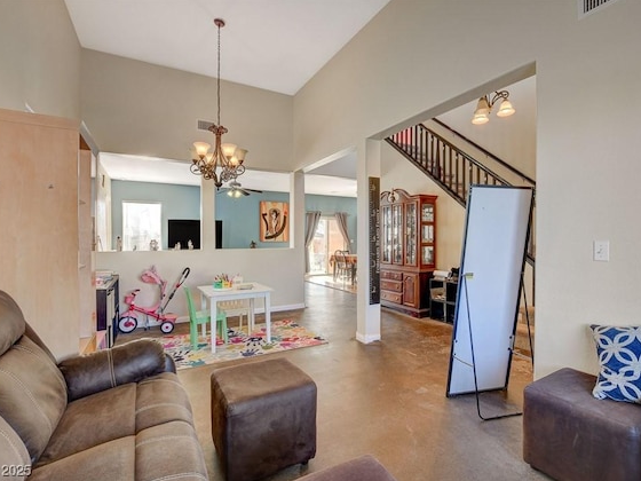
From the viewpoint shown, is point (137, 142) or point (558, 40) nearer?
point (558, 40)

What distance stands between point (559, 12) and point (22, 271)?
3.75m

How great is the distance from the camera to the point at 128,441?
1.35 m

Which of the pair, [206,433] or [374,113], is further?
[374,113]

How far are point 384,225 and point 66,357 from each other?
516 centimetres

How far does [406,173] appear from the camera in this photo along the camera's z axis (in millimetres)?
6374

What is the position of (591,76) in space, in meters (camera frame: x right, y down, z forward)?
(1.70, -1.03, 1.99)

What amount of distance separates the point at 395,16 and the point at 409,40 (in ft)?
1.50

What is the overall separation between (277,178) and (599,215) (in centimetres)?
666

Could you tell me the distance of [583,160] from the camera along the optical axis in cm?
201

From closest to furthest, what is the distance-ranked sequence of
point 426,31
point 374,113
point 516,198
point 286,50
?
point 516,198
point 426,31
point 374,113
point 286,50

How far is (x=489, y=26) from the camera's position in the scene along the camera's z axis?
2.62 meters

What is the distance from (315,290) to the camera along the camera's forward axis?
27.5 ft

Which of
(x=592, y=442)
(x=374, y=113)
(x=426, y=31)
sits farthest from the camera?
(x=374, y=113)

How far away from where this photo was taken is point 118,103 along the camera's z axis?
4928mm

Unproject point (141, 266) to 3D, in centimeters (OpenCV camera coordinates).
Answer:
(-272, 39, 510)

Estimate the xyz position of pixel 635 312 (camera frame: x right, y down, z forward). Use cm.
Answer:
(179, 41, 179)

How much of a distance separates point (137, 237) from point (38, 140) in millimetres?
7481

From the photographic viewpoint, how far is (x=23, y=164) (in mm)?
1978

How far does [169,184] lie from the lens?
8990 mm

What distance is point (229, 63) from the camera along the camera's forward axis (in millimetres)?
5040

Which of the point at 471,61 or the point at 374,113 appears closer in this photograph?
the point at 471,61

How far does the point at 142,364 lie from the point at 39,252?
0.90 metres
